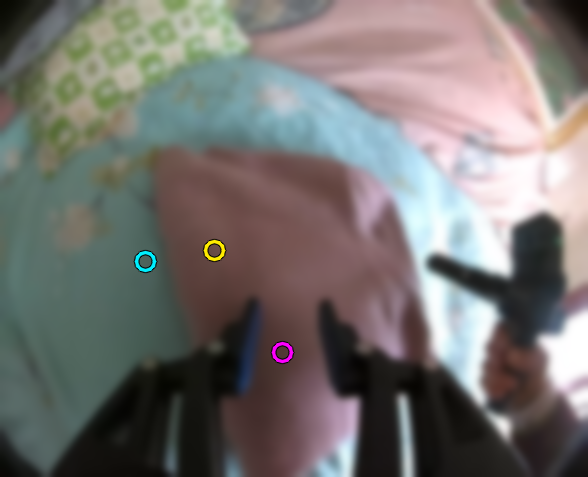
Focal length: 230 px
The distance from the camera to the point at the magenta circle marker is 132 mm.
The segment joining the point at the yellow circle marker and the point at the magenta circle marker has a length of 81 mm.
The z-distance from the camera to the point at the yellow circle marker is 150 mm.
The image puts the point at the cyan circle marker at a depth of 168 mm.
